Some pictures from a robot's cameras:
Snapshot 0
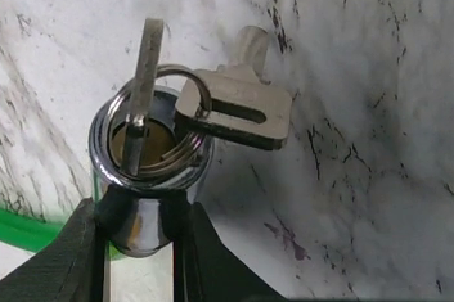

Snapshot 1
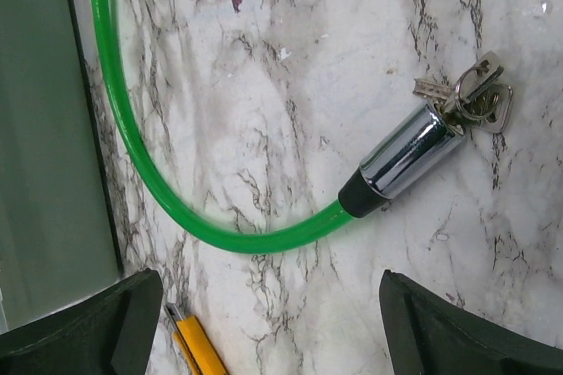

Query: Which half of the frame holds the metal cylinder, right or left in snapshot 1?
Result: Right.
